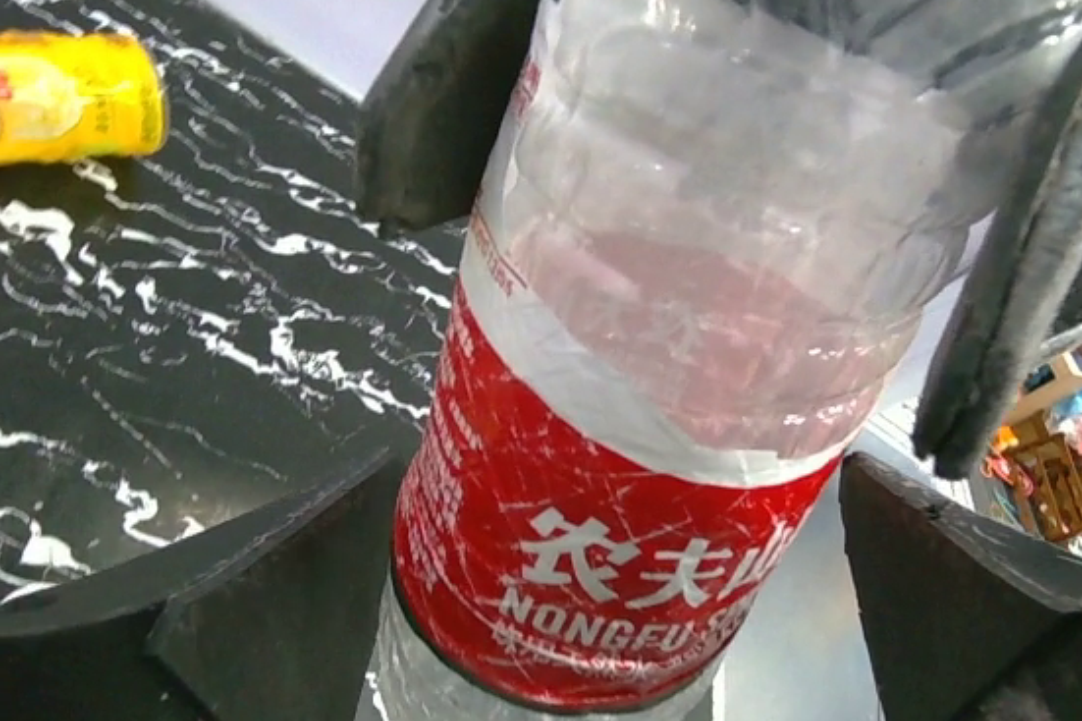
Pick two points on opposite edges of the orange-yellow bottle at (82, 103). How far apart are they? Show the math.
True size ≈ 6.8 cm
Opposite edges: (82, 34), (82, 160)
Size in pixels = 160 − 34 = 126 px
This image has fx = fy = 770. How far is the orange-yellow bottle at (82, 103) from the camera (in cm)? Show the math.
Depth = focal length × true size ÷ size in pixels = 770 × 6.8 ÷ 126 = 41.6 cm
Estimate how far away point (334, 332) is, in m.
0.511
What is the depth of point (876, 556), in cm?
12.7
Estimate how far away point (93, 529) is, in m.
0.365
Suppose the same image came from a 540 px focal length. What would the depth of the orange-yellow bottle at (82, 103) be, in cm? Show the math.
Depth = focal length × true size ÷ size in pixels = 540 × 6.8 ÷ 126 = 29.1 cm
